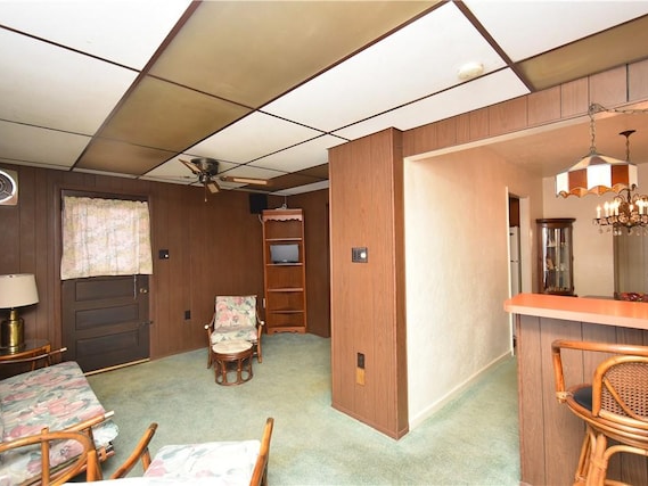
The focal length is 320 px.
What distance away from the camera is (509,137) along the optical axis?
2.01 metres

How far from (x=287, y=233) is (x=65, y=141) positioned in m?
3.28

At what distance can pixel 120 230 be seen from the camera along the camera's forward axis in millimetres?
3945

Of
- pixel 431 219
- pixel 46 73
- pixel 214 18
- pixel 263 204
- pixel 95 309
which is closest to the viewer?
pixel 214 18

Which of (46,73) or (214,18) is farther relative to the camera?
(46,73)

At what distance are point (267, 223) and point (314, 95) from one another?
12.1 ft

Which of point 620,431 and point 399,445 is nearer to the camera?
point 620,431

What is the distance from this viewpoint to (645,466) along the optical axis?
156 centimetres

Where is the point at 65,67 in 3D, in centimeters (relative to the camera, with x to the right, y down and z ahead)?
(-122, -83, 150)

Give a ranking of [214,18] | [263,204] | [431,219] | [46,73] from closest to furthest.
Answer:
[214,18] → [46,73] → [431,219] → [263,204]

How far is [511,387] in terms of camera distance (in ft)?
10.4

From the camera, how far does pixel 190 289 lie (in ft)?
14.9

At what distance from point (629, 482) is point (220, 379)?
3.28m

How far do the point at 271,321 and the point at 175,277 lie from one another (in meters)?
1.71

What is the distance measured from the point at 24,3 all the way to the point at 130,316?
3683 millimetres

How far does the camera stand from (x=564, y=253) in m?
4.78

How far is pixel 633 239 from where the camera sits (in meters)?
4.59

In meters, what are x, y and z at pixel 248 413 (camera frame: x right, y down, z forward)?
(-0.65, 1.48, 2.77)

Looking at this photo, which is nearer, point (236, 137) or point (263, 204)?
point (236, 137)

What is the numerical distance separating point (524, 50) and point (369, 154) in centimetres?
125

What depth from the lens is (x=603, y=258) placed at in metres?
4.74

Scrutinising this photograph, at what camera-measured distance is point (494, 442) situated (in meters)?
2.31

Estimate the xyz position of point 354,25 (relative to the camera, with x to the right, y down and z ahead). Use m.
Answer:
(0.12, -0.85, 1.25)
